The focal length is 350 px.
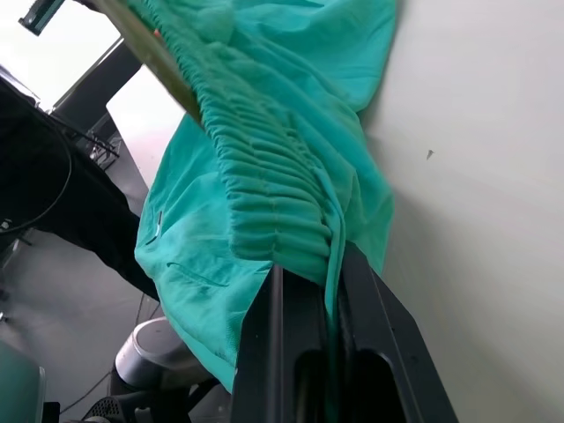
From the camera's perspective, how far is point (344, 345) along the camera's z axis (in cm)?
6.3

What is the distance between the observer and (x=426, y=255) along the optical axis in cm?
15.2

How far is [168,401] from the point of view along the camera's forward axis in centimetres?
37.4

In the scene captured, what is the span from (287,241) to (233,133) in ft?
0.10

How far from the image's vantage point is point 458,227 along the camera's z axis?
152mm

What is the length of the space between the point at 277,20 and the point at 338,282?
0.25m

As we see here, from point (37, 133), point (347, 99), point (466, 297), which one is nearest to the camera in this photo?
point (466, 297)

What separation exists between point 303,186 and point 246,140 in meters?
0.02

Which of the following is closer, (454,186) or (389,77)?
(454,186)

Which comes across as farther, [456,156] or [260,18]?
[260,18]

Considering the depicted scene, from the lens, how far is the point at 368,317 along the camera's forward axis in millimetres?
63

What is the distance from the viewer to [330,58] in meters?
0.25

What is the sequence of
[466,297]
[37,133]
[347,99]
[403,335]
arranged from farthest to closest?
[37,133], [347,99], [466,297], [403,335]

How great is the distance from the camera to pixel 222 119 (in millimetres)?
84

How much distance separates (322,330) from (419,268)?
0.10m

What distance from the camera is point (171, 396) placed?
1.260 feet

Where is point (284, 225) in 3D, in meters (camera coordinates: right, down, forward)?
(0.001, 0.003, 0.071)

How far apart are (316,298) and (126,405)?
0.36 m

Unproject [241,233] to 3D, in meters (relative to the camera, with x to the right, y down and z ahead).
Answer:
(-0.008, 0.004, 0.070)

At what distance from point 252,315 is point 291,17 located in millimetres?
264

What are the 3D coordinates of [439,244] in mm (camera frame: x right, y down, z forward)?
(69, 14, 152)

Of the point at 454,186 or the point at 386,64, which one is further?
the point at 386,64

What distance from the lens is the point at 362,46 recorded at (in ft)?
0.80
